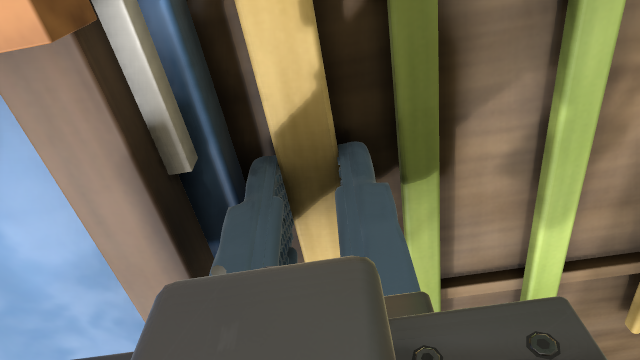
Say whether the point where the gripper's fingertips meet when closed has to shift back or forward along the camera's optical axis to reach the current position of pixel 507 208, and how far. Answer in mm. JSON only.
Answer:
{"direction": "forward", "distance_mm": 20}

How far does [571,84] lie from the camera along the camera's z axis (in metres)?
0.132

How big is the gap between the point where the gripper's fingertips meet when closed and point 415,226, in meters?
0.045

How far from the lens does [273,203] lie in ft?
0.413

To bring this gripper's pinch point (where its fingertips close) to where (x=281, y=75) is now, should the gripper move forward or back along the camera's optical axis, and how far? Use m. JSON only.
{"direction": "back", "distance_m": 0.030}

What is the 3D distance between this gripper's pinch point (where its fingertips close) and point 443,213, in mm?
62

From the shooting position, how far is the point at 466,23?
135 mm

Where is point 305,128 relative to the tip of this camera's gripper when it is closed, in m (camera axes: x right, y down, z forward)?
(-0.003, -0.017, -0.020)

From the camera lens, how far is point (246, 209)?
12.3 cm

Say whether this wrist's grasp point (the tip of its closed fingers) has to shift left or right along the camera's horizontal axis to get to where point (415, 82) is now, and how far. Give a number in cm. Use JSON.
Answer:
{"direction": "right", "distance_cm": 3.3}

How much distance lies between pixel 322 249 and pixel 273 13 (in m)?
0.093

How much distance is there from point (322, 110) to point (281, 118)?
1.4cm

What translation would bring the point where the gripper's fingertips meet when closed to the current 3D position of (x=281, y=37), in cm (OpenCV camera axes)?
(-0.9, -4.2, -3.7)

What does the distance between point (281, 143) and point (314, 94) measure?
2.1 cm

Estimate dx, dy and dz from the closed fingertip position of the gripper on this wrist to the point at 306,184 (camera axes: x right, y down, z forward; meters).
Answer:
(-0.003, 0.002, -0.008)

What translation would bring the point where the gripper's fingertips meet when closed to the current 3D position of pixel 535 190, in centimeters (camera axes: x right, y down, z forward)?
(9.4, 0.5, 1.5)

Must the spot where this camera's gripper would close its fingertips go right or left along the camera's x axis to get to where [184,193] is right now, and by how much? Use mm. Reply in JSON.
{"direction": "left", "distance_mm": 46}

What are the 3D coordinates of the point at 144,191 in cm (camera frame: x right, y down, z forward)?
(-5.2, 0.3, 12.0)

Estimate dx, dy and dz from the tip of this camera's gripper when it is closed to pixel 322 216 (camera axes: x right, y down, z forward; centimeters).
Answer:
(0.3, 1.4, 0.1)

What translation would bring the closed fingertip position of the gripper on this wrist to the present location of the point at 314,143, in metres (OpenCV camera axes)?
(0.000, -0.013, -0.017)
